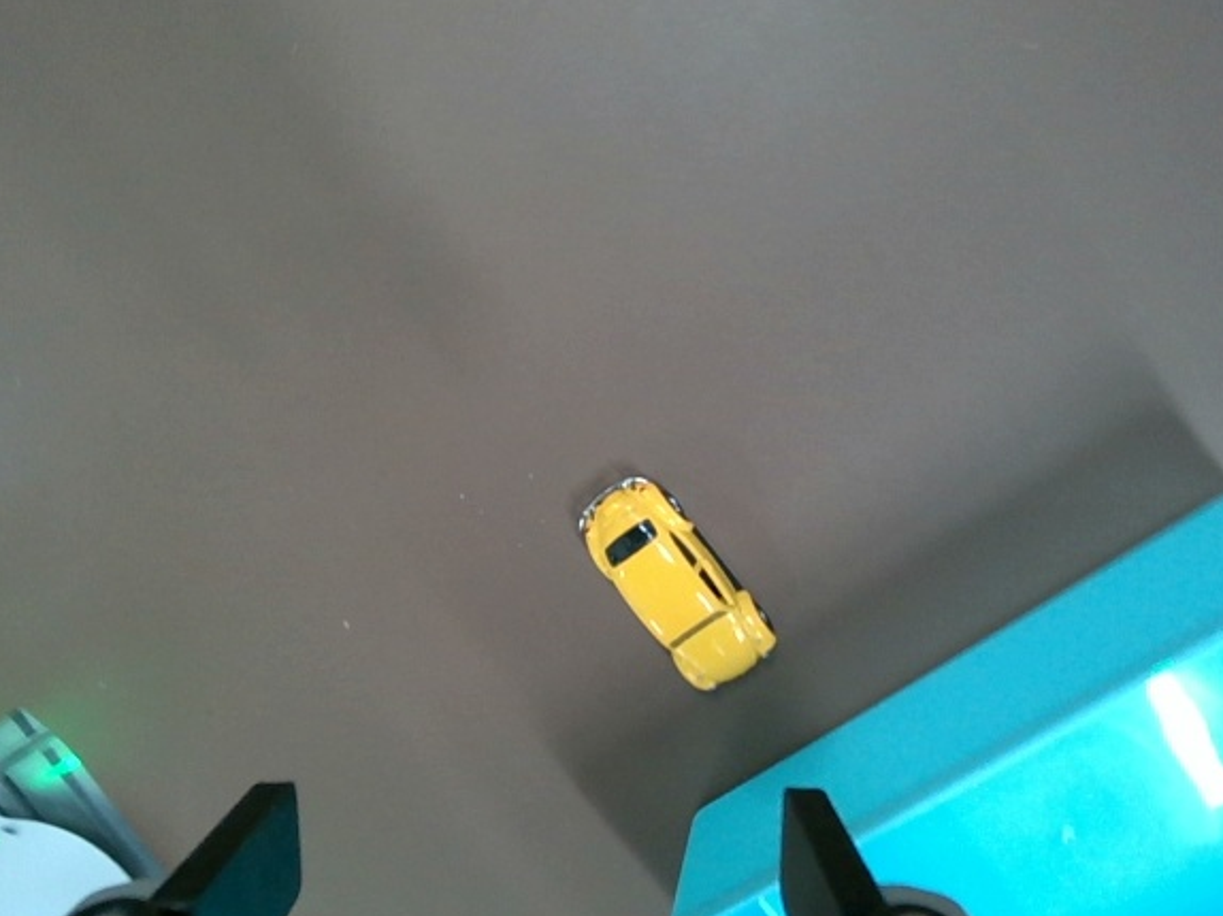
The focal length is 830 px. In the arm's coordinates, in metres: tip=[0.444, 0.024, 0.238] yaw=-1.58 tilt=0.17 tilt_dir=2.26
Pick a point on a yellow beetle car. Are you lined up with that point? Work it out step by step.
Yellow beetle car: at (646, 544)
Spot straight below the gripper: (634, 537)
Gap right in the picture ≈ 0.005 m
Gap up in the picture ≈ -0.003 m
Picture right, in the arm's axes = (cos(yaw), sin(yaw)) = (cos(-1.58), sin(-1.58)) = (-0.009, -1.000)
Picture up, in the arm's axes = (-sin(yaw), cos(yaw)) = (1.000, -0.009)
Move = gap right × picture right + gap up × picture up = 0.005 × (-0.009, -1.000) + (-0.003) × (1.000, -0.009) = (-0.003, -0.005) m
Target = tip + move = (0.444, 0.024) + (-0.003, -0.005) = (0.441, 0.019) m
Length of the move = √((-0.003)² + (-0.005)²) = 0.006 m
Lined up (within 0.02 m)? 0.006 < 0.02, so yes
